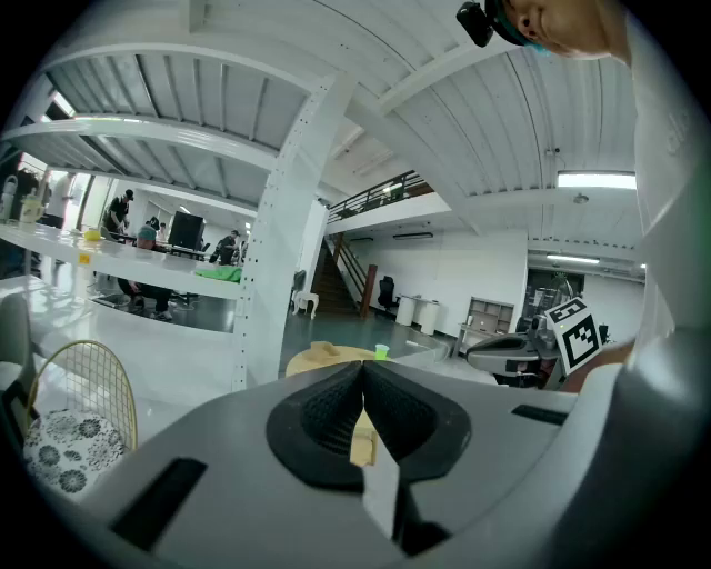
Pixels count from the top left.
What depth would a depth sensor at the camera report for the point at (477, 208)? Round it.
About 2.4 m.
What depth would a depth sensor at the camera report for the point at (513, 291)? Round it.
About 2.7 m.
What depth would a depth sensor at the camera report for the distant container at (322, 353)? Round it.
About 0.8 m.
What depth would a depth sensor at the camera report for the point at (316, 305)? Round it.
About 3.0 m.
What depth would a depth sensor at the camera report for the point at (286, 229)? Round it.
About 0.9 m.
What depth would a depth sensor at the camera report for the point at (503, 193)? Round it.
About 1.9 m.
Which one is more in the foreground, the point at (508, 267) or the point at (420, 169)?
The point at (420, 169).
